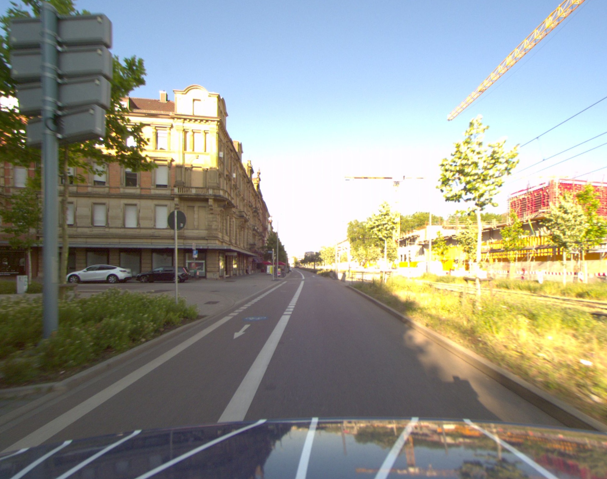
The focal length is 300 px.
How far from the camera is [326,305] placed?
11.8m

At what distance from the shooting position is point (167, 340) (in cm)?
650

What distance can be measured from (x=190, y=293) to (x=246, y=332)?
1073 centimetres

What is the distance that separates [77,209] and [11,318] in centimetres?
2910

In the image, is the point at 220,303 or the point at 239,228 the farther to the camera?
the point at 239,228

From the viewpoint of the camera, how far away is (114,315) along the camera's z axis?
21.6 feet

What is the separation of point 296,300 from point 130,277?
1931cm

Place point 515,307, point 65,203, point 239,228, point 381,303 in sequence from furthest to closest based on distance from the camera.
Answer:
point 239,228 → point 65,203 → point 381,303 → point 515,307

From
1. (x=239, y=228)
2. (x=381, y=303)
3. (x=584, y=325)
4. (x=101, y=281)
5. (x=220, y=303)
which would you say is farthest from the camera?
(x=239, y=228)

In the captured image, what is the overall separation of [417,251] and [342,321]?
76453 mm

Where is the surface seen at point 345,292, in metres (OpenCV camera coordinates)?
(2.43, 3.11, 16.83)

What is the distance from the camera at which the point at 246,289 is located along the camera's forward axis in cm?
2002

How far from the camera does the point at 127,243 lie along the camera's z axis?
29.7 metres

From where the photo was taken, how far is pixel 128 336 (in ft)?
18.0

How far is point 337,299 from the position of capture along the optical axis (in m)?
13.6

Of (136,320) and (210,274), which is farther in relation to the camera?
(210,274)

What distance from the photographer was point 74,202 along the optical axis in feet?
97.1

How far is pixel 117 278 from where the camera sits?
25151mm

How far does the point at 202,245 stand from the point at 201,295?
1574 cm

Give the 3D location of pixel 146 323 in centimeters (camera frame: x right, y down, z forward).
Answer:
(-341, 184, 641)

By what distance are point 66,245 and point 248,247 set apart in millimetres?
27879

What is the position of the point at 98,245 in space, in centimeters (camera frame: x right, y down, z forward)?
(-1849, 67, 2755)

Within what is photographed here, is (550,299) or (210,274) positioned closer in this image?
(550,299)
